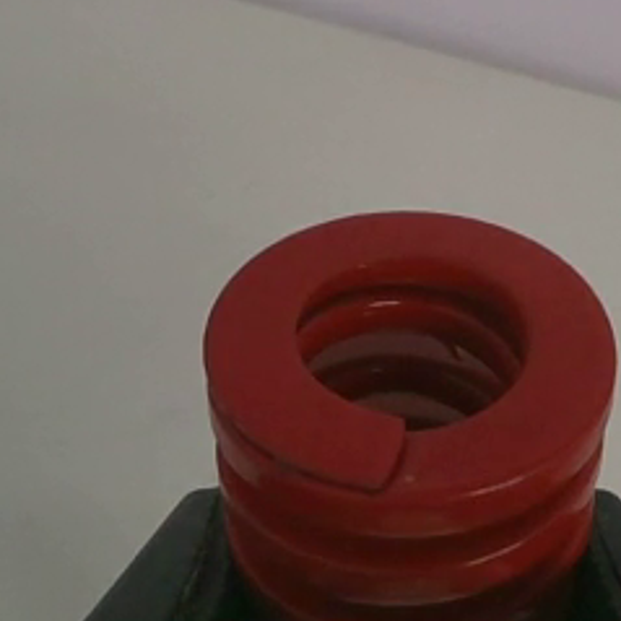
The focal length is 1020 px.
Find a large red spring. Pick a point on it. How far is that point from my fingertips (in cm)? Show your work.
Where the fingertips would meet: pixel (409, 558), depth ≈ 9.5 cm
Large red spring: pixel (409, 362), depth ≈ 9.0 cm
Forward = object depth - fingertip depth = 9.0 - 9.5 = -0.5 cm
Right of the fingertips ≈ 0.0 cm
Down from the fingertips ≈ -1.9 cm
Distance = √(forward² + right² + down²) = √((-0.5)² + 0.0² + (-1.9)²) = 2.0 cm
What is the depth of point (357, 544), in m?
0.068
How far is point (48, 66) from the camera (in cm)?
28.4
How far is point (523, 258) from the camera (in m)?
0.086
